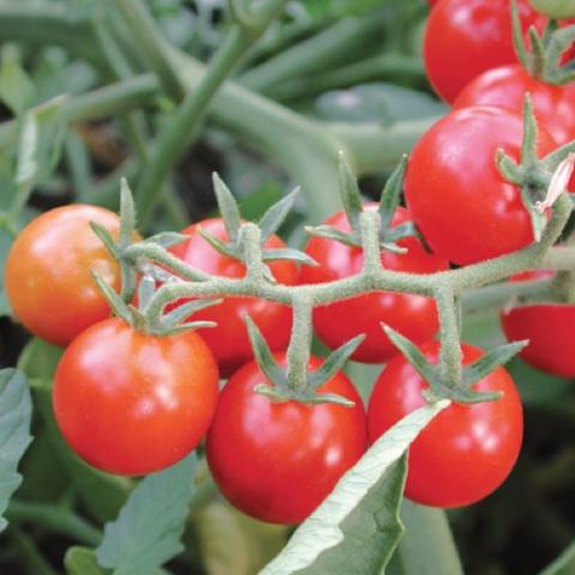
> Not the pixel distance, the real one: how far is the ripe red tomato located at 283,446 from the green stem located at 449,338? (in mm) Roughly is fine. Return JSON.
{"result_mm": 36}
> The green stem located at 449,338 — depth? (in mm) Roughly is fine. Return JSON.
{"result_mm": 270}
> Give me the range from the camera to the ripe red tomato located at 283,446. (in mm) Roughly is fine. Return JSON.
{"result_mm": 286}
> From the camera's point of view, is the green leaf located at 40,143 or the tomato calyx located at 466,371 farther away? Return JSON.
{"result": "green leaf"}
> nearer the camera? the green sepal located at 350,193 or the plant stem located at 54,520
Return JSON.
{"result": "green sepal"}
> what is distance of point 316,434 to the camera
(in mm) Roughly is fine. Return JSON.
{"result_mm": 285}
> How long would a straight line from the green sepal located at 350,193 to the plant stem located at 54,520 be? (in mm) Roughly is fine. Return JSON.
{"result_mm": 155}
> What depth does the camera see point 460,145 at? (in mm) Roughly is fine. Return JSON.
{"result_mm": 286}
